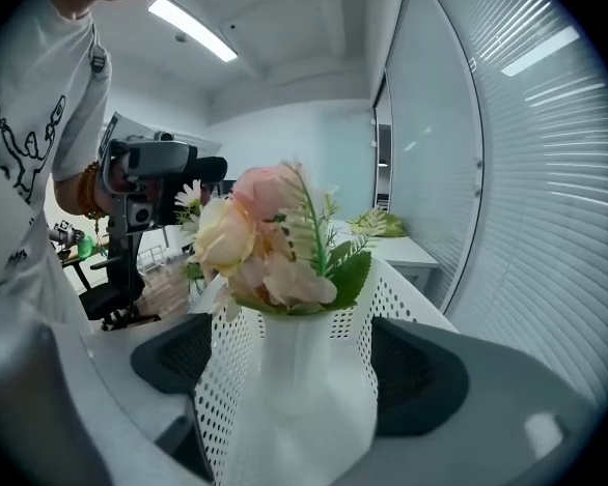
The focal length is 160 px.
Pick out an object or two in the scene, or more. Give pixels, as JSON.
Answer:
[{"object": "basket", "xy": [221, 397]}, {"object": "flowers", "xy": [264, 241]}]

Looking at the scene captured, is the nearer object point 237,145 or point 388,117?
point 388,117

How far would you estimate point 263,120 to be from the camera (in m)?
2.25

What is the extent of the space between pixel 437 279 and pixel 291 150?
2.51m

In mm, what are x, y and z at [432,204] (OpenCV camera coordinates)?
(661, -198, 684)

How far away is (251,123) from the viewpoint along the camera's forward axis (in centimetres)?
231.2

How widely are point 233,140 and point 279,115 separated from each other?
979 millimetres

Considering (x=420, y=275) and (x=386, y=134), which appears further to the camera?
(x=386, y=134)

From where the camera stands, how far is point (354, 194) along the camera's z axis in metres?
2.28

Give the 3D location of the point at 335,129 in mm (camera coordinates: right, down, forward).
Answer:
(491, -1702, 2047)

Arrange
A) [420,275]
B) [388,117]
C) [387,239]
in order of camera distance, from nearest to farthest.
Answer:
1. [420,275]
2. [387,239]
3. [388,117]

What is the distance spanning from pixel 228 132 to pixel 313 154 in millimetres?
1758

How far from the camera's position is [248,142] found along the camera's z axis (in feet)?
7.98

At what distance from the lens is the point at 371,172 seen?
2.12 metres

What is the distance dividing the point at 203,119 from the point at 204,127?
0.18 metres

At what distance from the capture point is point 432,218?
2.247 feet

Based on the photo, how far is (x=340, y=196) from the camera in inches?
92.43

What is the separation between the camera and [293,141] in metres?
2.26
